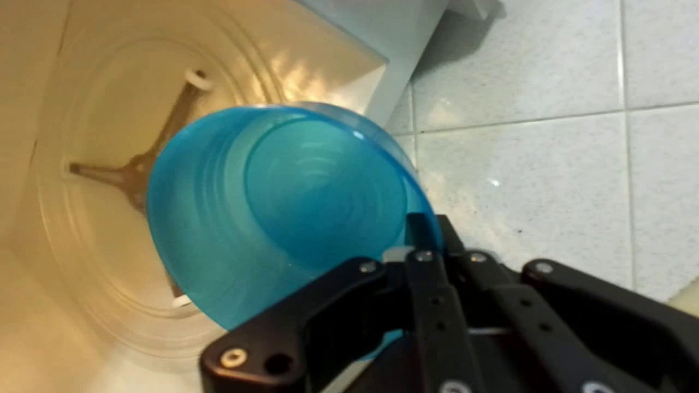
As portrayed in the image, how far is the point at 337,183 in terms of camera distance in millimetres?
192

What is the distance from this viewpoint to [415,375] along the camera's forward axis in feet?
0.254

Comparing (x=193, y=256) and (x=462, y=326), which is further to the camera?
(x=193, y=256)

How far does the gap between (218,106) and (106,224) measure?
0.143m

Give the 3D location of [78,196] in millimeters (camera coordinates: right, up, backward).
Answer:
(-217, 2, -319)

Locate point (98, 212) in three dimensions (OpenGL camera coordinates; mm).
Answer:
(-198, -11, -312)

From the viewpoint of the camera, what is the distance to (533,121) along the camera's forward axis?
0.716 ft

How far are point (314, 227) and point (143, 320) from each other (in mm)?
184

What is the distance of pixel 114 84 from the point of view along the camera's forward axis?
0.960 ft

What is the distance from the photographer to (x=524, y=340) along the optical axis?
0.085 m

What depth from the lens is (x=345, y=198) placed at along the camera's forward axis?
194 mm

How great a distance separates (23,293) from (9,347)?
0.049 metres

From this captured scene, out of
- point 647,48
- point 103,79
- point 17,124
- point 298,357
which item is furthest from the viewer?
point 17,124

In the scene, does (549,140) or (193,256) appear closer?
(193,256)

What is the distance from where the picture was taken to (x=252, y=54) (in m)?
0.232

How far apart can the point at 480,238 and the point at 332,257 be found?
0.090m

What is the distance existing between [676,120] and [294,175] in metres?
0.185

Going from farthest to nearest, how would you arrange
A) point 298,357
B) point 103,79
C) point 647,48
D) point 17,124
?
1. point 17,124
2. point 103,79
3. point 647,48
4. point 298,357

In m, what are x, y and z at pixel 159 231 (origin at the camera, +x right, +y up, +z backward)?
(-0.089, -0.015, -0.185)

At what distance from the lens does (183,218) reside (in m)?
0.189

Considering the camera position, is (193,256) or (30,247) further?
(30,247)

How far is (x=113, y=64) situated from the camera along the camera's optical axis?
291mm

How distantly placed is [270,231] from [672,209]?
19.9 centimetres
